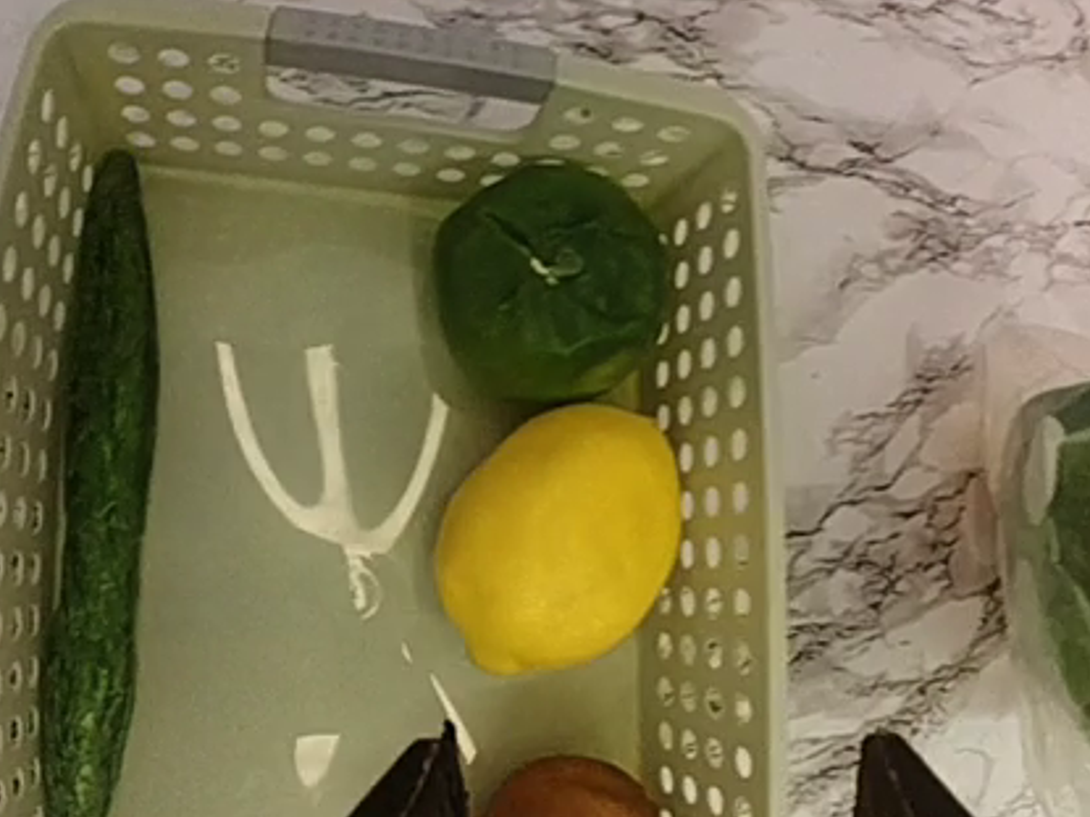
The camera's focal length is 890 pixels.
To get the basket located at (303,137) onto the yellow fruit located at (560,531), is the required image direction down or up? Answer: Down
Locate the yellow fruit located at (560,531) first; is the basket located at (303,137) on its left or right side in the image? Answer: Left
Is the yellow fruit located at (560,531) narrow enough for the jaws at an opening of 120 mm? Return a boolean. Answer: True
